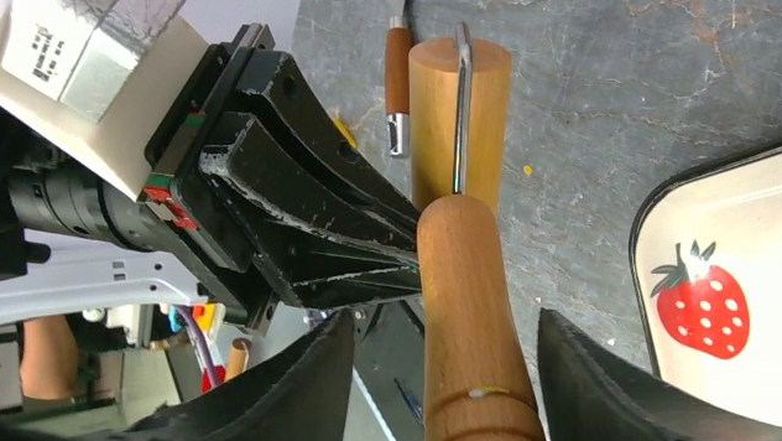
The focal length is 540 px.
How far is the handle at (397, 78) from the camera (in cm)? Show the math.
Real span ≈ 7.6 cm
Edges: (395, 113), (400, 28)
Apparent span = √((400 − 395)² + (113 − 28)²) = 85 px
Distance from the camera = focal length × real span ÷ apparent span = 540 × 7.6 ÷ 85 = 48.3 cm
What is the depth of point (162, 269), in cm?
45.9
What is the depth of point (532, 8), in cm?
36.8
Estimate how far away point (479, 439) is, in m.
0.11
